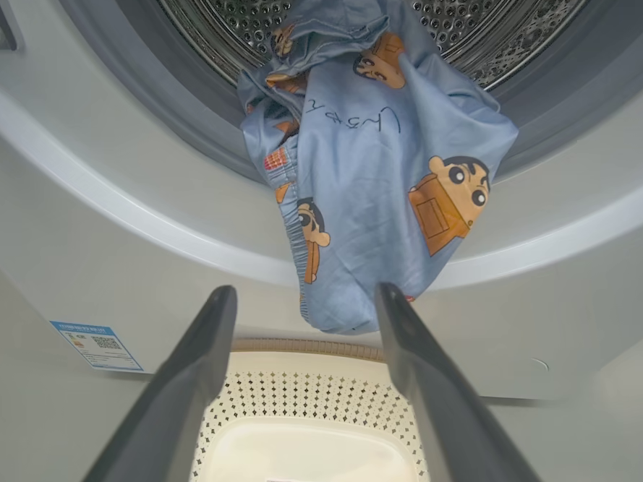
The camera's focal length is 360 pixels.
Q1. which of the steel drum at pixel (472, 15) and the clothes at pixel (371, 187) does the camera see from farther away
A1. steel drum

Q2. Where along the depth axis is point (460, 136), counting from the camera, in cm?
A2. 18.0

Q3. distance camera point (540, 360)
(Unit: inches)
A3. 14.5

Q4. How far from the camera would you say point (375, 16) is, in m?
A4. 0.223

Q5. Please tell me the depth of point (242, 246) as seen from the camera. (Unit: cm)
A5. 27.4

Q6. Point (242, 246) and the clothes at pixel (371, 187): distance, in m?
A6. 0.125

